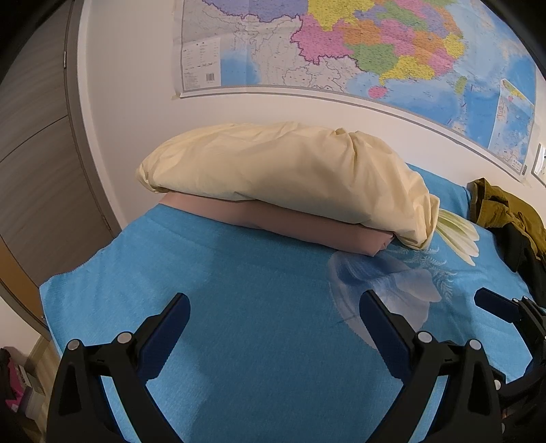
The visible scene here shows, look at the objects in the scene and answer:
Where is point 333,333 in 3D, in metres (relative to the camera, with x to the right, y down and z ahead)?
(0.051, 0.088, 0.161)

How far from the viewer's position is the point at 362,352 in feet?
0.479

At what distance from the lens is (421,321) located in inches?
6.06

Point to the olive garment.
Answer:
(501,208)

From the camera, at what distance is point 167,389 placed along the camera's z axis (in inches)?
4.60

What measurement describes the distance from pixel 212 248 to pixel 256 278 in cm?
6.7

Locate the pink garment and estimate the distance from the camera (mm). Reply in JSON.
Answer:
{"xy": [289, 222], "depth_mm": 242}

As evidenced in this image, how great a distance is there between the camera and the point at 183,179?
281mm

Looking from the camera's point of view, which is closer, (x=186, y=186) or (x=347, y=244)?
(x=347, y=244)

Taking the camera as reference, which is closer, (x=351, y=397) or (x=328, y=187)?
(x=351, y=397)

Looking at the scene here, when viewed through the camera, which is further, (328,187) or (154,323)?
(328,187)

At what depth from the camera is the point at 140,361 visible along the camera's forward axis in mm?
52

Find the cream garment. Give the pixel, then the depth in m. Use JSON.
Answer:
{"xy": [289, 167], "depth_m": 0.236}

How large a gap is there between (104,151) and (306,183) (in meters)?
1.324

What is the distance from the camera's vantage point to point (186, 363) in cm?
13.9

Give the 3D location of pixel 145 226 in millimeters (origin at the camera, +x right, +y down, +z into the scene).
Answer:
(-191, -10, 265)

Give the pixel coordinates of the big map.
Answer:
(375, 51)

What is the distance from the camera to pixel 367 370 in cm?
13.3

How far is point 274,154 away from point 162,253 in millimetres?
184

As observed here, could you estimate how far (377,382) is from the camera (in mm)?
123

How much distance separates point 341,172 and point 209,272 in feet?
0.613

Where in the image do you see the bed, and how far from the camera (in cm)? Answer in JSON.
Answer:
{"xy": [239, 341], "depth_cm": 15.9}
